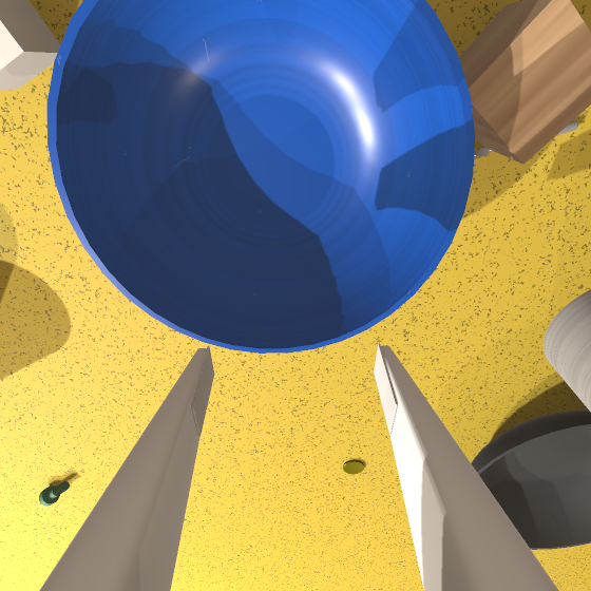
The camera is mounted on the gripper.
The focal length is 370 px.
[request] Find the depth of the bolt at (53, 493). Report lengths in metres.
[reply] Around 0.328m.
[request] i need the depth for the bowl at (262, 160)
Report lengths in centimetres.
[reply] That's 18.3cm.
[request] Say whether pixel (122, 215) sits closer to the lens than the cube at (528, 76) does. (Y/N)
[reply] N
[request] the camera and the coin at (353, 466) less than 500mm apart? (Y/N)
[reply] Y
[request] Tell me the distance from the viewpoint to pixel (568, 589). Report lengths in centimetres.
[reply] Roughly 44.7cm.
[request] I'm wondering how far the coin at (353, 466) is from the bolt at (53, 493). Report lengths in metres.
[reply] They're about 0.265m apart.
